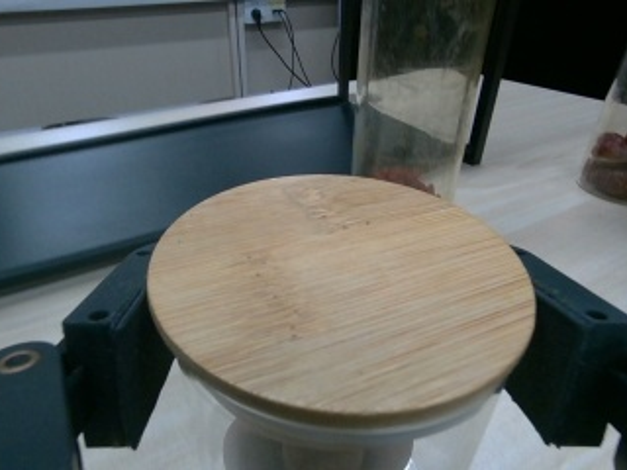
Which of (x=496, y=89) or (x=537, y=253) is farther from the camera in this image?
(x=496, y=89)

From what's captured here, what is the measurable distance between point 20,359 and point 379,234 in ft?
0.196

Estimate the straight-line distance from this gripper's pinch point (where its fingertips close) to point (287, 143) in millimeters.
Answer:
296

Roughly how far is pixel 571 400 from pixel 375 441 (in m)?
0.041

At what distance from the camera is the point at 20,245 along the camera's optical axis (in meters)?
0.246

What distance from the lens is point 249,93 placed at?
1.760 metres

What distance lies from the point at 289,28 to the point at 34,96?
3.163ft

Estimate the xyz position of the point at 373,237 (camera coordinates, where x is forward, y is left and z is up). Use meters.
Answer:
(0.073, -0.010, 0.000)

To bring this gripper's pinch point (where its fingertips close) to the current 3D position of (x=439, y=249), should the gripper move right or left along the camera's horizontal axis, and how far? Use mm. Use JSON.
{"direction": "right", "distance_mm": 17}

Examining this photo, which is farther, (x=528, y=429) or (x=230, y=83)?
(x=230, y=83)

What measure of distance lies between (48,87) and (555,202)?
5.307ft

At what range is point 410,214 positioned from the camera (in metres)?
0.080

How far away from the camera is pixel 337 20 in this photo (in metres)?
1.774

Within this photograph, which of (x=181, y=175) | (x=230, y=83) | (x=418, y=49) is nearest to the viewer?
(x=418, y=49)

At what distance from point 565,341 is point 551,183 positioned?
323mm

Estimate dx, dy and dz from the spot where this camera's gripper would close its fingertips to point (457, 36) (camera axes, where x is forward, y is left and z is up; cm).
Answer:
(8.8, -6.4, 10.1)

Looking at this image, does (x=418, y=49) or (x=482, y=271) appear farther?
(x=418, y=49)

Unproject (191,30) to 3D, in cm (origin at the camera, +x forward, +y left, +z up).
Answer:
(154.9, 45.4, 76.0)

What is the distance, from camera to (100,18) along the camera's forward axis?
4.582ft

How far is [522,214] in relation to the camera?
30.7 cm

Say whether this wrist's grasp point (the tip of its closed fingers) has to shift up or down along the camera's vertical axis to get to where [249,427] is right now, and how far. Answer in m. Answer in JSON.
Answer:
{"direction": "down", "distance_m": 0.017}

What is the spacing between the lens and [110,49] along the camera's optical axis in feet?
4.760

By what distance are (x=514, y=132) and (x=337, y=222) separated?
439mm

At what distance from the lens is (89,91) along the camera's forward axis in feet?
4.851

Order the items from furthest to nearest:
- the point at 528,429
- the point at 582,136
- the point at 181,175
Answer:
the point at 582,136, the point at 181,175, the point at 528,429

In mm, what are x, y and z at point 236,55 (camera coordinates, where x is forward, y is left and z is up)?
(1644, 303, 700)

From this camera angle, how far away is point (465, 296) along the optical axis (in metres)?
0.061
